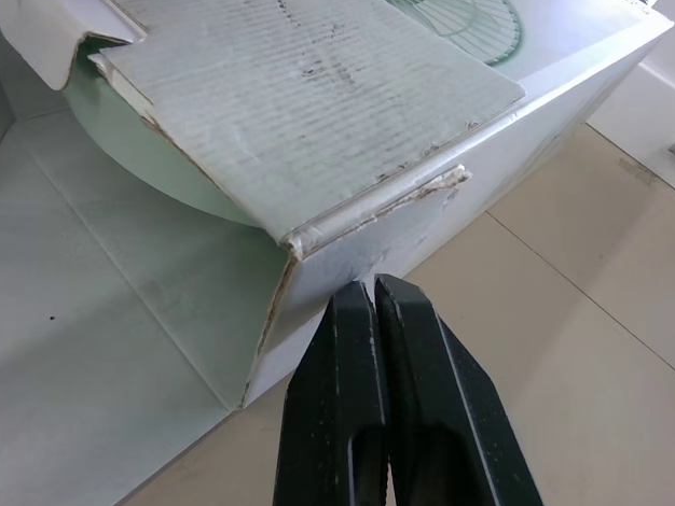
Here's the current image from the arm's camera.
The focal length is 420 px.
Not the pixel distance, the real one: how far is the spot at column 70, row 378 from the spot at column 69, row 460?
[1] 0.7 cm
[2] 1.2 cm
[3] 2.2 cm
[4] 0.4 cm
[3] 2.2 cm
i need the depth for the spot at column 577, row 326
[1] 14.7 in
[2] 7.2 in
[2] 7.2 in
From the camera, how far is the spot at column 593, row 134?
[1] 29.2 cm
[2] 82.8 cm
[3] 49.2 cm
[1] 29.2 cm
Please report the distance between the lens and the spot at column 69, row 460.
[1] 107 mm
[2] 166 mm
[1] 107 mm
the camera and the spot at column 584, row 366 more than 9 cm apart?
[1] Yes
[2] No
[1] Yes
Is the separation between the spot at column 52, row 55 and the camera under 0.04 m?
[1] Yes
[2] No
[2] No
